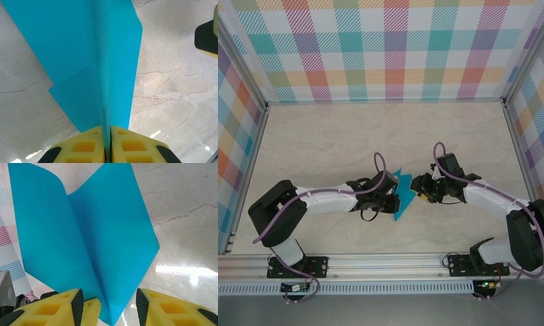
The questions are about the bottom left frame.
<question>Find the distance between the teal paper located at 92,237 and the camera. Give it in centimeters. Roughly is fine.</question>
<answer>About 17 centimeters</answer>
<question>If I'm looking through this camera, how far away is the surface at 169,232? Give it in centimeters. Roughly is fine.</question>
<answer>About 11 centimeters</answer>
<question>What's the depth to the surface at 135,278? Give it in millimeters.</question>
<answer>About 150 millimeters</answer>
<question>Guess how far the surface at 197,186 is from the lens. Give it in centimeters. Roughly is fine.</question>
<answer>About 9 centimeters</answer>
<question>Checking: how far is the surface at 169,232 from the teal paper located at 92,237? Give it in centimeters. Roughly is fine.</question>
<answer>About 9 centimeters</answer>
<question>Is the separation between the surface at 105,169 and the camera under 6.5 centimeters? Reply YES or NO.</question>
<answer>NO</answer>
